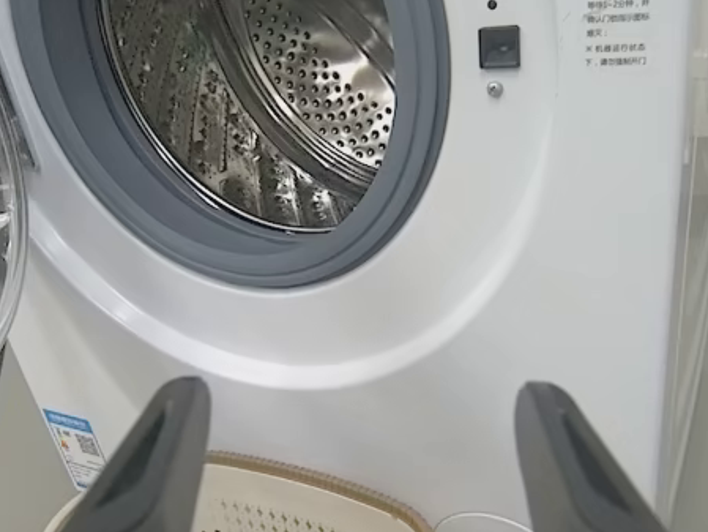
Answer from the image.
the surface at (x=489, y=483)–the surface at (x=434, y=504) distance ... 5.3 cm
the surface at (x=93, y=40)–the surface at (x=658, y=29) distance ... 38.4 cm
the surface at (x=183, y=283)–the surface at (x=237, y=526) distance ... 21.1 cm
the surface at (x=183, y=283) depth estimate ... 59.0 cm
farther one between the surface at (x=658, y=29) and the surface at (x=434, y=504) ... the surface at (x=434, y=504)
